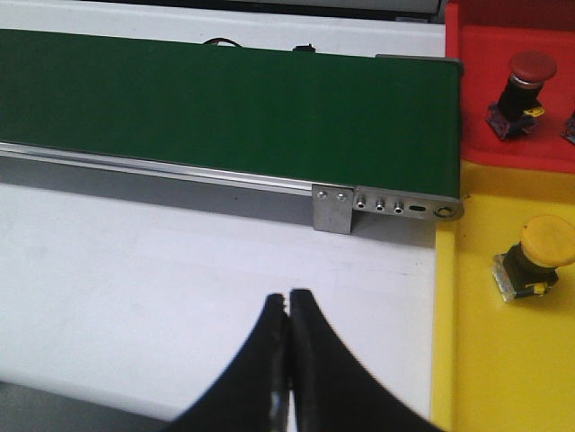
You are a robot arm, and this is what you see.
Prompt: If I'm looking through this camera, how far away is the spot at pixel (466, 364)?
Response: Around 32.7 centimeters

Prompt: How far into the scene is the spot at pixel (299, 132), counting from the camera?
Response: Around 37.2 centimeters

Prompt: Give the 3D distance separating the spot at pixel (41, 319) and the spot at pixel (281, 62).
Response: Around 30.8 centimeters

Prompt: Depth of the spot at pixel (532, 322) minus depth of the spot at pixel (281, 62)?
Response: Around -8.0 centimeters

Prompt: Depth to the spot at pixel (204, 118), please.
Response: Around 38.9 centimeters

